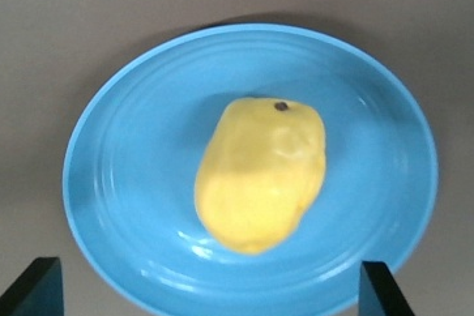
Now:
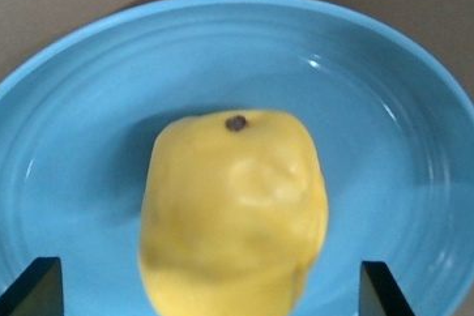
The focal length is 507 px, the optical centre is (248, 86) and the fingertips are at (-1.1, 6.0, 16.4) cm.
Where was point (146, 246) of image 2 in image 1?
[207, 173]
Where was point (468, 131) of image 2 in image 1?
[422, 142]
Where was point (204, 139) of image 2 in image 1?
[261, 111]
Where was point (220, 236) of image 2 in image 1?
[258, 171]
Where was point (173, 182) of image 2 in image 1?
[236, 133]
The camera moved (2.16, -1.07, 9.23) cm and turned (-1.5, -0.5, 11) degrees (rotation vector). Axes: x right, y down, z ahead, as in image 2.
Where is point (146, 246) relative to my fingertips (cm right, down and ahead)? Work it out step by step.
Same point in image 1: (207, 173)
Lens distortion: small
Corrected for the turn = (207, 173) rotated by (1.5, 0.5, -11) degrees = (228, 165)
Disparity in x = 228 − 146 = 82 px
Pixels from centre = 228 − 248 = -20 px
Depth = (focal length × move right − pixels from centre × move ahead) ÷ disparity = (507 × 2.16 − (-20) × 9.23) ÷ 82 = (1095.12 − (-184.6)) ÷ 82 = 1279.72 ÷ 82 = 15.6 cm
Right of the camera = (x − centre x) × depth ÷ focal length = (146 − 248) × 15.6 ÷ 507 = -3.1 cm
Down from the camera = (y − centre y) × depth ÷ focal length = (246 − 86) × 15.6 ÷ 507 = 4.9 cm
From the fingertips = (right, down, depth) − fingertips = (-3.1, 4.9, 15.6) − (-1.1, 6.0, 16.4) = (-2.0, -1.1, -0.8) cm
Between the fingers? maybe
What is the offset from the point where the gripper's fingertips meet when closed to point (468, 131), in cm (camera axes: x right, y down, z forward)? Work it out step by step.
Same point in image 1: (422, 142)
Lens distortion: small
Corrected for the turn = (422, 142) rotated by (1.5, 0.5, -11) degrees = (433, 94)
Disparity in y = 94 − 131 = -37 px
Pixels from centre = 94 − 86 = 8 px
Depth = (focal length × move down − pixels from centre × move ahead) ÷ disparity = (507 × (-1.07) − 8 × 9.23) ÷ (-37) = (-542.49 − 73.84) ÷ (-37) = -616.33 ÷ (-37) = 16.7 cm
Right of the camera = (x − centre x) × depth ÷ focal length = (468 − 248) × 16.7 ÷ 507 = 7.2 cm
Down from the camera = (y − centre y) × depth ÷ focal length = (131 − 86) × 16.7 ÷ 507 = 1.5 cm
From the fingertips = (right, down, depth) − fingertips = (7.2, 1.5, 16.7) − (-1.1, 6.0, 16.4) = (8.3, -4.5, 0.3) cm
Between the fingers? no
